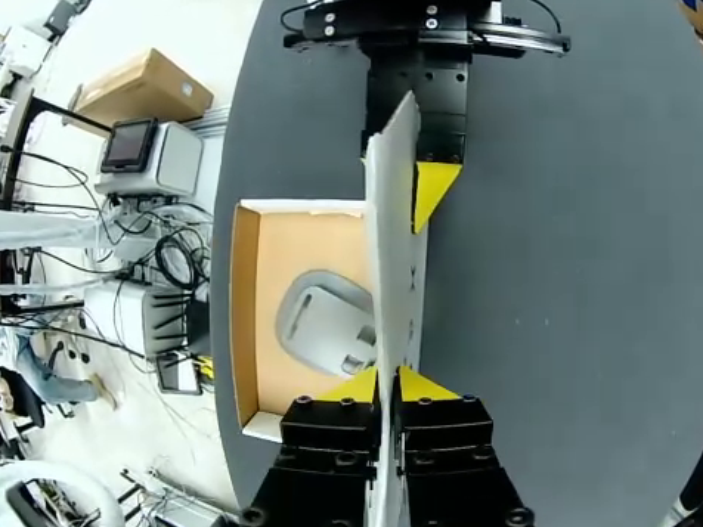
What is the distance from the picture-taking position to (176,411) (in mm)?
1200

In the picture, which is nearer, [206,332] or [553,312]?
[553,312]

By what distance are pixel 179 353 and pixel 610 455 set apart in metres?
1.28

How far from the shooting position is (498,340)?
23.7 centimetres

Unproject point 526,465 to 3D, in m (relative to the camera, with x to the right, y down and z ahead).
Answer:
(0.169, 0.208, 0.229)

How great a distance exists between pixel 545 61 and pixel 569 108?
0.192 feet

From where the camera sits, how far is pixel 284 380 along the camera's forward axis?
271 mm

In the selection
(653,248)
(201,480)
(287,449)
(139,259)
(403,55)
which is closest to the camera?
(287,449)

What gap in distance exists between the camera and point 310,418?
0.08m

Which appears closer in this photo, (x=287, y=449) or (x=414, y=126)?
(x=287, y=449)

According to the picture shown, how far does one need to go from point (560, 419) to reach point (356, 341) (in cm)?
21.6

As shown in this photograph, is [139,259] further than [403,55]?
Yes

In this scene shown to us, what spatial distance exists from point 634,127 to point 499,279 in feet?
0.78

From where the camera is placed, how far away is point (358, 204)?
9.27 inches

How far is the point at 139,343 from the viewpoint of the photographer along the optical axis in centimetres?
84.0

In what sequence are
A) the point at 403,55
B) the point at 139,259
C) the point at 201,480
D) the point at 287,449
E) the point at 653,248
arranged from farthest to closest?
1. the point at 201,480
2. the point at 139,259
3. the point at 653,248
4. the point at 403,55
5. the point at 287,449

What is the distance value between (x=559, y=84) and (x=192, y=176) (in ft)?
3.66

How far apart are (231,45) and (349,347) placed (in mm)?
1533

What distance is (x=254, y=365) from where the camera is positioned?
0.27m

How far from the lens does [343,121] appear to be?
258 millimetres

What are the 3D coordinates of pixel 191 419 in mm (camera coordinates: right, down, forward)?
(-770, 718, 1182)

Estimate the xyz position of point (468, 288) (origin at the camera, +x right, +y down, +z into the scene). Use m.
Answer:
(0.095, 0.021, 0.241)

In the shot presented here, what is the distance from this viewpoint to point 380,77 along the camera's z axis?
129 mm
